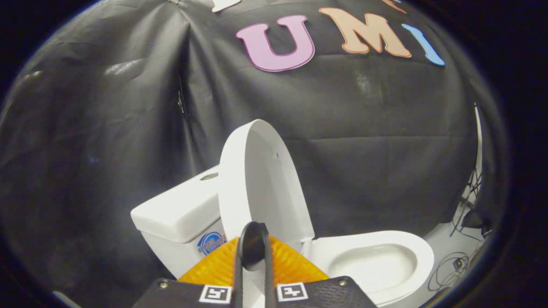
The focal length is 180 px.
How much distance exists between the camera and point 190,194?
0.759ft

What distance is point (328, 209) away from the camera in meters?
0.72

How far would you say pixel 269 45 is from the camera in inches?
24.90

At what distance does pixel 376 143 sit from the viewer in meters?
0.62

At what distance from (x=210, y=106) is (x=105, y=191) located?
0.53 metres

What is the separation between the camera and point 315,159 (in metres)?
0.70

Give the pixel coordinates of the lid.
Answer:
[260, 181]

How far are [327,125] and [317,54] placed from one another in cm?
34.6

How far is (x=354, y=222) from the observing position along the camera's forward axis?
696mm

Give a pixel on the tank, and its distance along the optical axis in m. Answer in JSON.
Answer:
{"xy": [177, 213], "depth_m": 0.166}

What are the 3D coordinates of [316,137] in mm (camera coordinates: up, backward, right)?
(77, -683, 169)

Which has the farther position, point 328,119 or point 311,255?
point 328,119

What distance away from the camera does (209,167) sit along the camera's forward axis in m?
0.64

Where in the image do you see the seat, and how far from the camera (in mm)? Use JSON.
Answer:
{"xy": [379, 264], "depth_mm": 366}

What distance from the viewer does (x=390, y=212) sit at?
0.64 m

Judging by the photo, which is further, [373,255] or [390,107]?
[390,107]

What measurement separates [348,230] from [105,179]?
0.99 metres

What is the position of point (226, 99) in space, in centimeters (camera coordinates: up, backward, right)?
(27.2, -70.0, -19.5)

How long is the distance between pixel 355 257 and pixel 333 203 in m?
0.32
